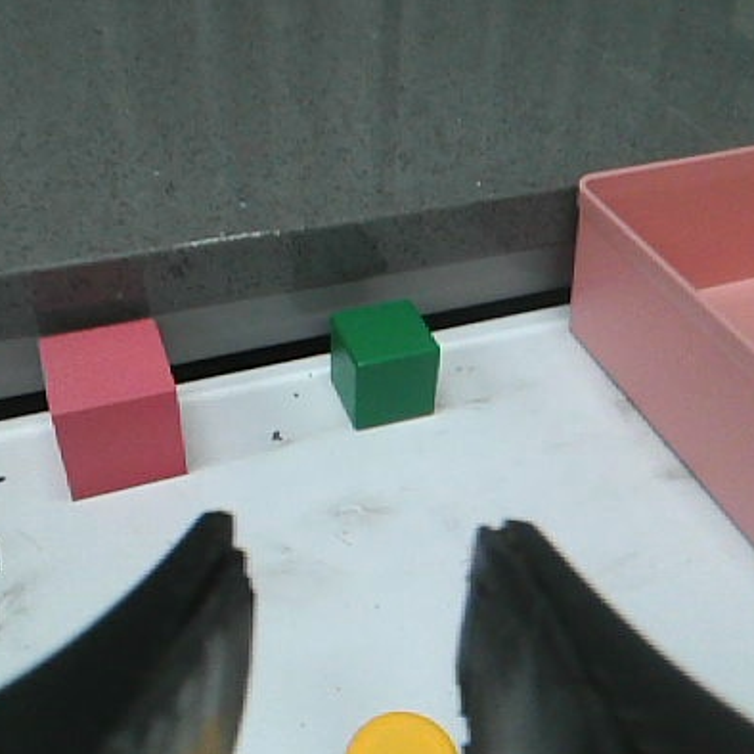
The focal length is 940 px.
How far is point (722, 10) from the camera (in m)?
0.802
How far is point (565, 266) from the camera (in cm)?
59.6
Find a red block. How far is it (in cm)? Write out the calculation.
Pixel: (111, 389)
Endpoints: (96, 327), (133, 484)
Span in the image = sqrt((133 - 96)^2 + (484 - 327)^2) = 161 px
Actual span: about 8.4 cm
Distance = focal length * actual span / span in the image = 940 * 8.4 / 161 = 49.0 cm
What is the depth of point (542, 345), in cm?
58.5
